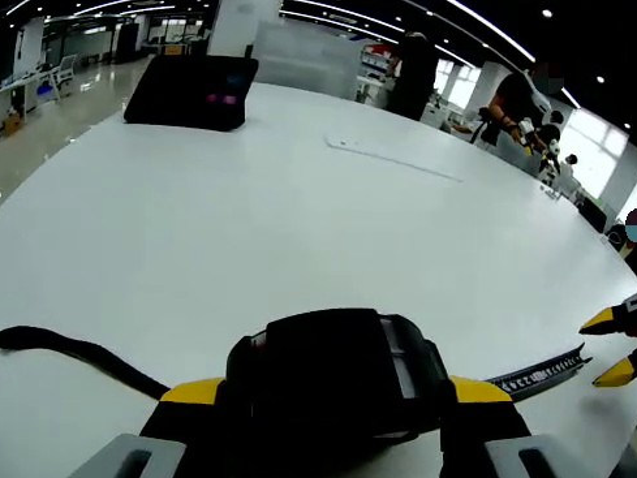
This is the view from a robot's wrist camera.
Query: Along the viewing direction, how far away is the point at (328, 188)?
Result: Approx. 33.8 centimeters
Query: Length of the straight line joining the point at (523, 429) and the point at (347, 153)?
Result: Approx. 45.7 centimeters
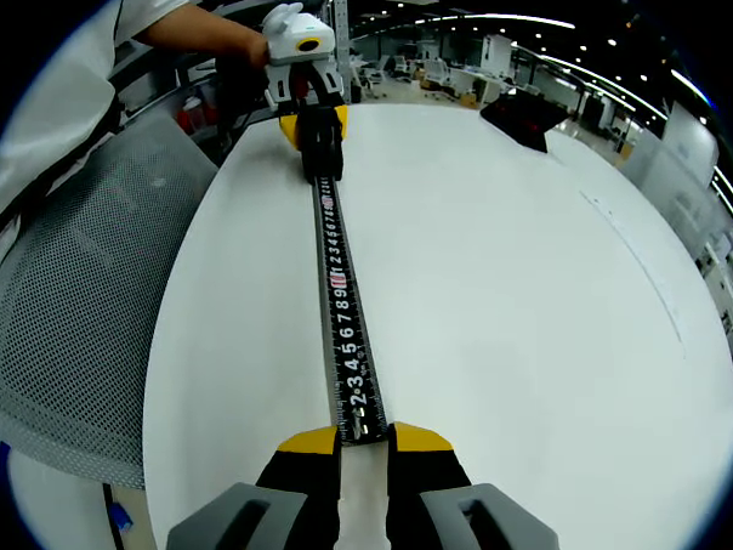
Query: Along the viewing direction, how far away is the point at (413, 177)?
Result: Approx. 27.6 centimeters
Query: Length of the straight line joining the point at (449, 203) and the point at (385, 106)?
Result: Approx. 46.3 centimeters
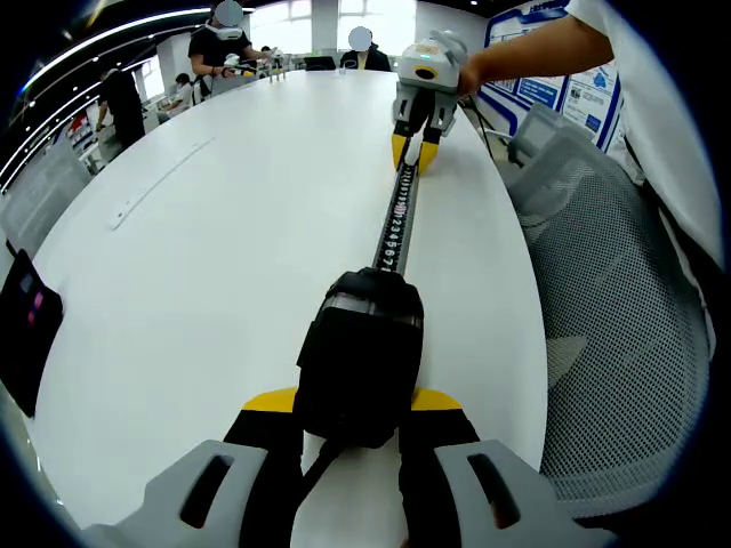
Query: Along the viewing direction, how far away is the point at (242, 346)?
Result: Approx. 16.0 centimeters
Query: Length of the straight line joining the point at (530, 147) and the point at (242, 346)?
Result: Approx. 175.6 centimeters
